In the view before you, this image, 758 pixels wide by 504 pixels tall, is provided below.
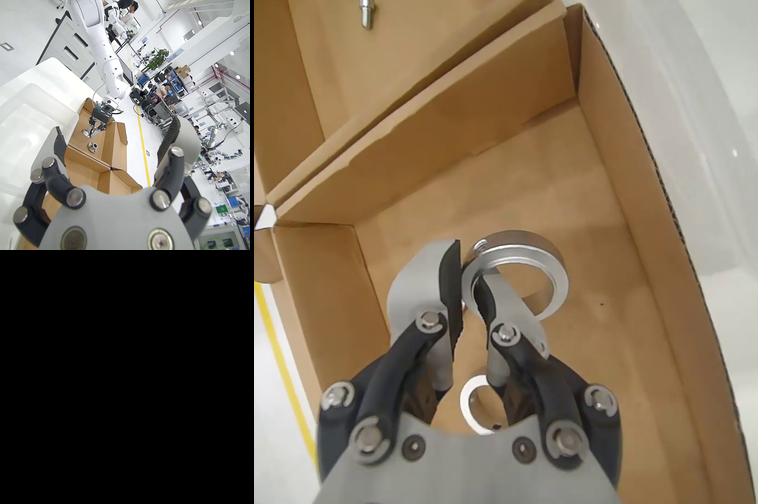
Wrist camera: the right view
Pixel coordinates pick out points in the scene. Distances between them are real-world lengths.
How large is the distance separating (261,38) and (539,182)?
0.28 m

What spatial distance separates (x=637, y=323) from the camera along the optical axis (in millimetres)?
158

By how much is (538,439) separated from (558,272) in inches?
2.87

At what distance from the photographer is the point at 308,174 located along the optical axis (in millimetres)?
146

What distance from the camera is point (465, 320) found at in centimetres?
19.4

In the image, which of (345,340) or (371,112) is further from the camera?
(345,340)

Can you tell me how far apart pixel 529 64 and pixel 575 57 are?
23 millimetres

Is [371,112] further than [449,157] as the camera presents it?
No

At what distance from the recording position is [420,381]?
76 mm

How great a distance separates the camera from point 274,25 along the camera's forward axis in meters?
0.21

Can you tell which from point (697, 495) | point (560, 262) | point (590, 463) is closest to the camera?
point (590, 463)

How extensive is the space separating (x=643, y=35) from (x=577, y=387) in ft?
0.61

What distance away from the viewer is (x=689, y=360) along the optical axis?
0.423ft

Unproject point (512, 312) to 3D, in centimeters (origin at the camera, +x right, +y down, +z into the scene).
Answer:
(0.2, 2.3, 9.9)

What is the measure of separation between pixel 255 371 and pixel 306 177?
7.101 feet

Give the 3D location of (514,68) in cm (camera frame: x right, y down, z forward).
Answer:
(0.4, -8.2, 12.0)

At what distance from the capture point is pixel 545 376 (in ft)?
0.24

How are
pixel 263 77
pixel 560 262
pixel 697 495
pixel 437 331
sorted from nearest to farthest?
pixel 437 331 → pixel 560 262 → pixel 697 495 → pixel 263 77

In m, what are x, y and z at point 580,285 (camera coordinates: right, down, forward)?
(0.046, 0.020, 0.166)

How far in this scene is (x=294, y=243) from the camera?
0.17 m

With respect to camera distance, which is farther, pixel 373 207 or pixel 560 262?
pixel 373 207

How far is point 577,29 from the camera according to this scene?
111 mm

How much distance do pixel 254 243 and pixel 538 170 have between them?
230 millimetres
